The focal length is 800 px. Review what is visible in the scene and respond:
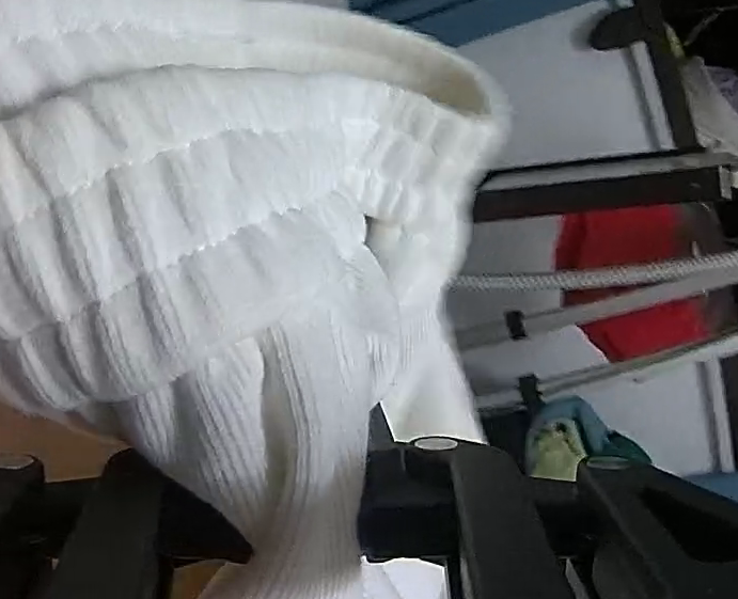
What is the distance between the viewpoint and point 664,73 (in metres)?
1.668

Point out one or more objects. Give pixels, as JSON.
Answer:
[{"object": "ribbed white trousers", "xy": [176, 242]}, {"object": "metal rack", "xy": [709, 285]}, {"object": "waistband", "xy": [134, 125]}]

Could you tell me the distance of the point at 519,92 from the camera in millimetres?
1750

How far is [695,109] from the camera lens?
7.012ft

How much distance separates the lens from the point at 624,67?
5.492ft

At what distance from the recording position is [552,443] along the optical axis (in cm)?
158.6

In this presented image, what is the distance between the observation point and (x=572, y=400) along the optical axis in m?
1.642
